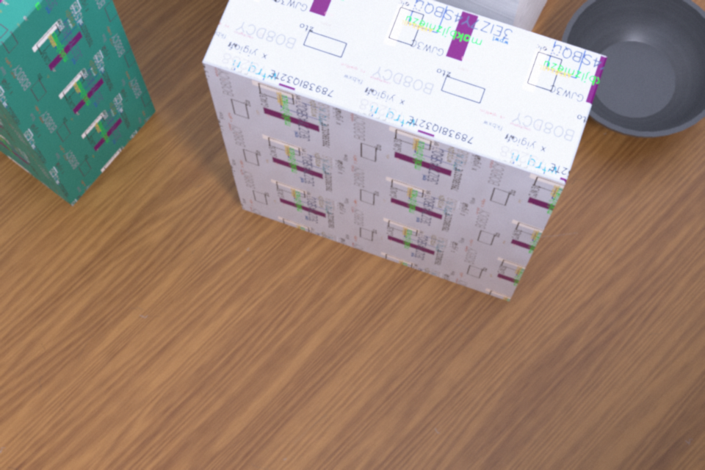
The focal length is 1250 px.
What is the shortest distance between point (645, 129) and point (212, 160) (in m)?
0.249

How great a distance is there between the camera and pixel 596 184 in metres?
0.719

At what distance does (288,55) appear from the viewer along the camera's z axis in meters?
0.527

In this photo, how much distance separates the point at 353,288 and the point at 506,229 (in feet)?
0.453

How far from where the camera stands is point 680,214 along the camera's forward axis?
0.714 m

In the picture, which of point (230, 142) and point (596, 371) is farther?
point (596, 371)

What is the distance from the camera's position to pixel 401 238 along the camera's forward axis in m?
0.659

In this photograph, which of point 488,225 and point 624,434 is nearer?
point 488,225

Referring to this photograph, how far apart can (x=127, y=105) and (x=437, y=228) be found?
7.63 inches

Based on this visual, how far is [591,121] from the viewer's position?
2.398ft

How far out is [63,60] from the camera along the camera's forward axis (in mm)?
598

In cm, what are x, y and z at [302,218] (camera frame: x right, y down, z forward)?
(-2.7, -0.9, 69.0)

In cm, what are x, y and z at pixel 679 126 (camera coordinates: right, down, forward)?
(18.2, -6.0, 69.6)

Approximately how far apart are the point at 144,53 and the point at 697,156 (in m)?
0.331

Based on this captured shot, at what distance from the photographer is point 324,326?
695mm

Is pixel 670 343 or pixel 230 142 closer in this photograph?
pixel 230 142

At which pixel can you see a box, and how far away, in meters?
(401, 128), 0.518 meters

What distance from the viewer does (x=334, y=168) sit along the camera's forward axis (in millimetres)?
594
